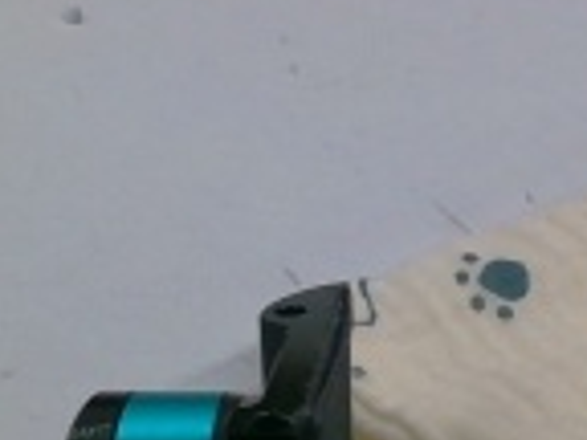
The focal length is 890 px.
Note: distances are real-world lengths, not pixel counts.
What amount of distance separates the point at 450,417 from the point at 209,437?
0.212 ft

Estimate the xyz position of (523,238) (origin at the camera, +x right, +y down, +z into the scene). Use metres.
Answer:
(0.047, 0.004, 0.176)

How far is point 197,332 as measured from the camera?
18.0 cm

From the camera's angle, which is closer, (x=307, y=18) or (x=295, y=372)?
(x=295, y=372)

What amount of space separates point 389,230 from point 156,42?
0.08 metres

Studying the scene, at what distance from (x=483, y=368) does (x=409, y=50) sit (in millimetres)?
128

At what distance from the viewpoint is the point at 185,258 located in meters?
0.19

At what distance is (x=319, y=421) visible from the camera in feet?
0.25

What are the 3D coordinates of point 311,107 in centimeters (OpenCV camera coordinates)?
(0.5, -2.8, 23.1)

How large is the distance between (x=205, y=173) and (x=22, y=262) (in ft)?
0.15

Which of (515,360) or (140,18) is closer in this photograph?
(515,360)

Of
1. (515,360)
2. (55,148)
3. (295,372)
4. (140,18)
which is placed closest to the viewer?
(295,372)

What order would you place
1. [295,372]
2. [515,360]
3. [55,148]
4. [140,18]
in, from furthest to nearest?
[140,18] → [55,148] → [515,360] → [295,372]

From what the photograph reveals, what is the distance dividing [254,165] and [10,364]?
0.07 metres

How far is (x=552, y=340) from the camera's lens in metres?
0.15

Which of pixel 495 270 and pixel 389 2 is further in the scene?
pixel 389 2

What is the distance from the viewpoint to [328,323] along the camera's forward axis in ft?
0.30

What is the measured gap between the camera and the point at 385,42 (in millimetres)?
254

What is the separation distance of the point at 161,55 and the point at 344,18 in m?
0.05

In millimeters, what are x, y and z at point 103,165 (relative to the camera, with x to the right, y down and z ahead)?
(-42, -12, 210)

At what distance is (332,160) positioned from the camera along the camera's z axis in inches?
8.60

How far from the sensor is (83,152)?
0.21 meters

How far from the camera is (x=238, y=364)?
176 millimetres
